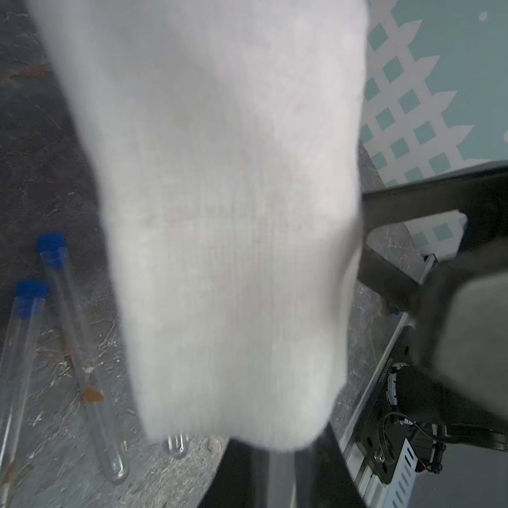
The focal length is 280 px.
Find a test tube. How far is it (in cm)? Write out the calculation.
Position in the image: (82, 350)
Edges: (48, 234), (120, 482)
Size in the image = √((120 − 48)² + (482 − 234)²) = 258 px
True size ≈ 16.3 cm
Depth = focal length × true size ÷ size in the image = 280 × 16.3 ÷ 258 = 17.7 cm
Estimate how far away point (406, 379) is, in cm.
36.6
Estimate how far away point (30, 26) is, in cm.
23.2
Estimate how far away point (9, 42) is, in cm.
22.0
